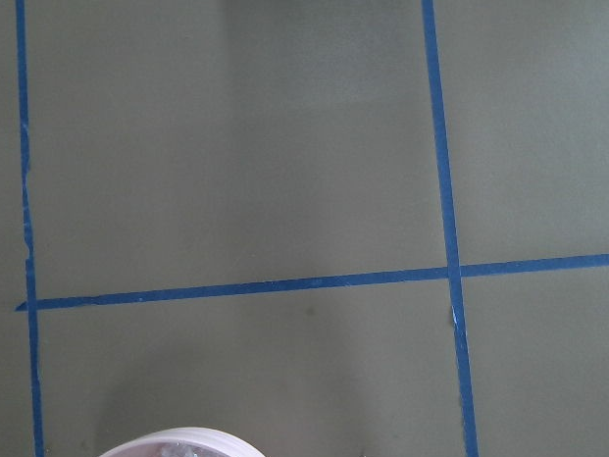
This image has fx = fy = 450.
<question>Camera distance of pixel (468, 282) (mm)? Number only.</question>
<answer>395</answer>
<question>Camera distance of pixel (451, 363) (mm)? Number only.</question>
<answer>394</answer>
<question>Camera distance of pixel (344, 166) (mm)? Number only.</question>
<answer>412</answer>
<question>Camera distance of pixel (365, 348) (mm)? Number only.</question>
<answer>404</answer>
